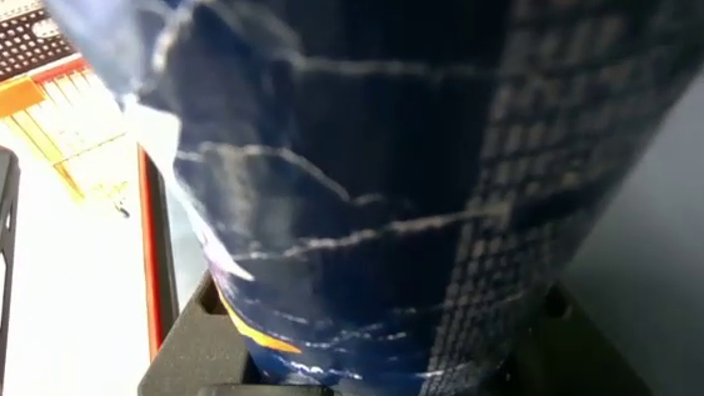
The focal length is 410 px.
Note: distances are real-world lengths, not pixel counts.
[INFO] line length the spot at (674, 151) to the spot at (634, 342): 4.3 inches
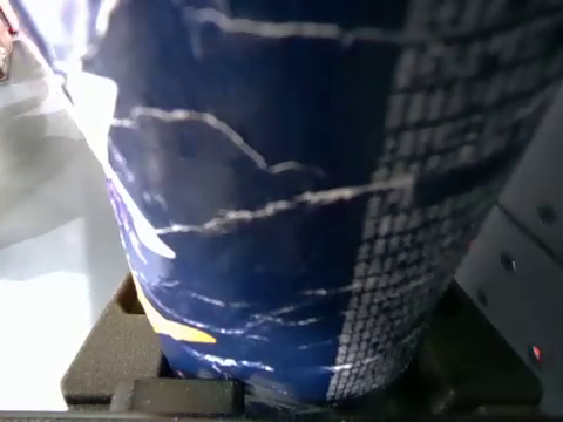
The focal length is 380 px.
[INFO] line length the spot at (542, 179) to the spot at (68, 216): 8.8 inches
